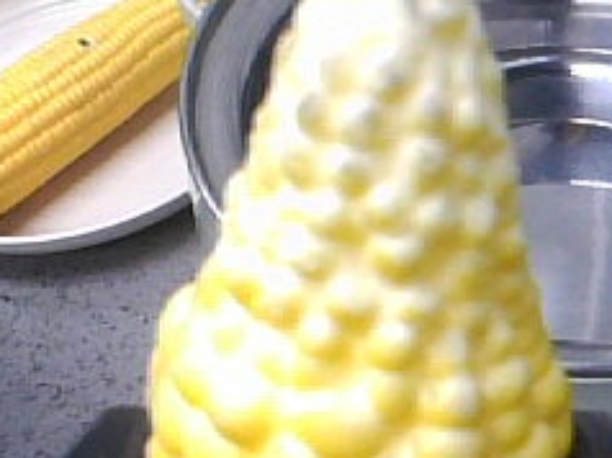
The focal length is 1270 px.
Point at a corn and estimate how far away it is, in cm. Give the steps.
Position in the image: (358, 394)
Opposite edges: (150, 386), (569, 394)
Span in pixels = sqrt((569 - 150)**2 + (394 - 386)**2) = 419 px
Physical span ~ 3.5 cm
Distance from the camera = focal length * physical span / span in pixels = 1270 * 3.5 / 419 = 10.6 cm
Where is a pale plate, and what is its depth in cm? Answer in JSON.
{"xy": [132, 181], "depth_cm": 54.4}
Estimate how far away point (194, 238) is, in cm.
52.4
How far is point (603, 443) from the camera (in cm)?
10.9
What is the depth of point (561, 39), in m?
0.491
